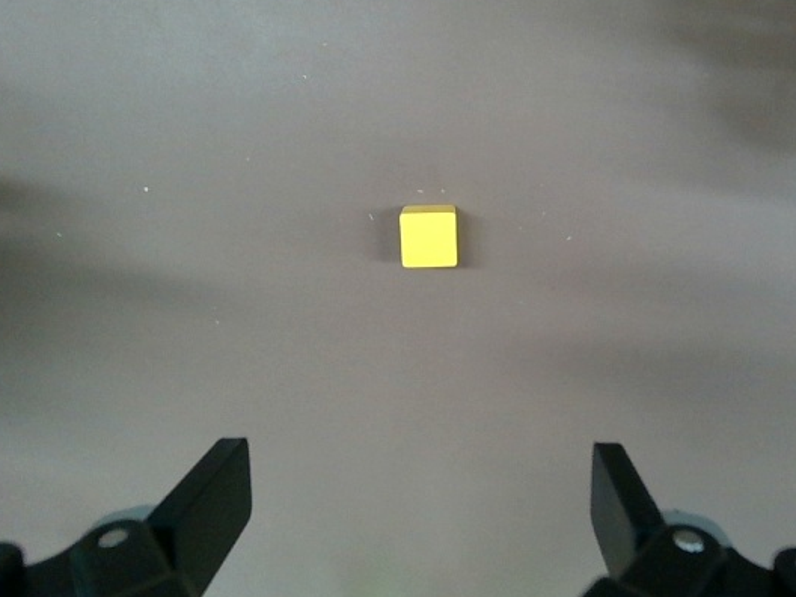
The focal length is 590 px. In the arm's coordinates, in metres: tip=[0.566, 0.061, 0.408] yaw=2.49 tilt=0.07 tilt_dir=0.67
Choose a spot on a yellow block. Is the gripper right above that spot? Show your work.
Yellow block: pixel (428, 238)
Where the gripper would land: (455, 237)
Offset right in the image ≈ -0.024 m
Offset up in the image ≈ 0.000 m
Image right, in the arm's axes = (cos(yaw), sin(yaw)) = (cos(2.49), sin(2.49)) = (-0.795, 0.606)
Image up, in the arm's axes = (-sin(yaw), cos(yaw)) = (-0.606, -0.795)
Move = offset right · image right + offset up · image up = -0.024 · (-0.795, 0.606) + 0.000 · (-0.606, -0.795) = (0.019, -0.015) m
New position = tip + move = (0.566, 0.061) + (0.019, -0.015) = (0.585, 0.046) m
Length of the move = √(0.019² + (-0.015)²) = 0.024 m
Lined up (within 0.02 m)? 0.024 ≥ 0.02, so no
